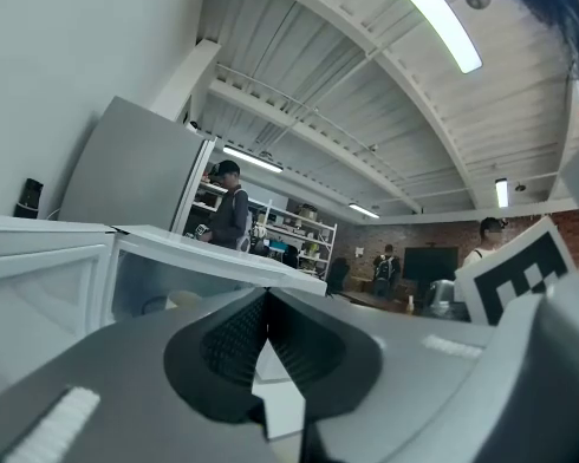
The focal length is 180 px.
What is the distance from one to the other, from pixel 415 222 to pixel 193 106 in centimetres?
460.2

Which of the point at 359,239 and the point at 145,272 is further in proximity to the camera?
the point at 359,239

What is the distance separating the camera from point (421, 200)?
343.5 centimetres

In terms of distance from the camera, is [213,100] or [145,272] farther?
[213,100]

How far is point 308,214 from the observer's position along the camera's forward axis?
3.672 metres

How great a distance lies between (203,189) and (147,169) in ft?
9.712

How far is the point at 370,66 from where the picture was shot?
1.187m

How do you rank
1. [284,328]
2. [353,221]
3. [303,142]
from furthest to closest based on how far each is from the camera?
1. [353,221]
2. [303,142]
3. [284,328]

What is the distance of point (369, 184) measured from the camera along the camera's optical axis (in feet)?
11.376

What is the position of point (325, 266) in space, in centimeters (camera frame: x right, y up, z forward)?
(80.0, -78.1, 398.2)

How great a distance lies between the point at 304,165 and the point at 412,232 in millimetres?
2840

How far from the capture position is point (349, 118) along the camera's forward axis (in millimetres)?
1942

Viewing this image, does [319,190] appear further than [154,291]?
Yes

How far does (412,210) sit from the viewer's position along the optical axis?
3899mm

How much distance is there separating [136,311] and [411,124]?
2763mm

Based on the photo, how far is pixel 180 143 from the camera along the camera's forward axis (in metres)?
0.618

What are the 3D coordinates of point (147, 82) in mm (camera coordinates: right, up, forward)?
(-886, 918, 667)

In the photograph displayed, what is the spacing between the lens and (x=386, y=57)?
2.970 ft

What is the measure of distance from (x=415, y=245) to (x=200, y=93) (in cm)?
461.4

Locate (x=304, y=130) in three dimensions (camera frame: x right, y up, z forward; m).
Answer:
(0.225, 1.370, 2.194)

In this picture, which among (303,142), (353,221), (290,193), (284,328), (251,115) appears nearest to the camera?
(284,328)

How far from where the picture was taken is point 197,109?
1.567 meters

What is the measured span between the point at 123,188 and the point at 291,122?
85.47 inches
